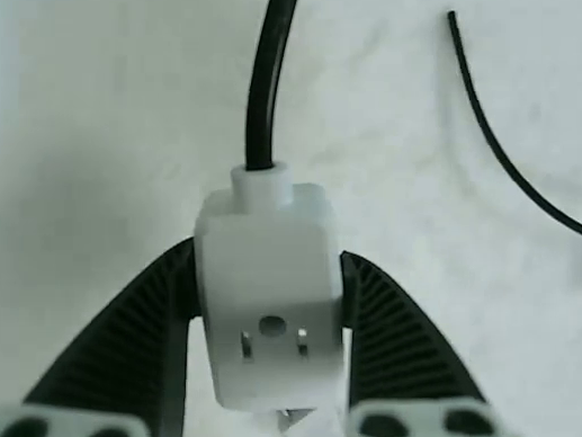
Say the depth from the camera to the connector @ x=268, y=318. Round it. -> It's 0.12 meters away.
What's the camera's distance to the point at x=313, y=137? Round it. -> Its depth is about 0.19 meters.
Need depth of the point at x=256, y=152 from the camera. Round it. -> I'd say 0.11 meters.
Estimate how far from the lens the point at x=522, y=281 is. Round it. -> Depth: 0.20 meters.
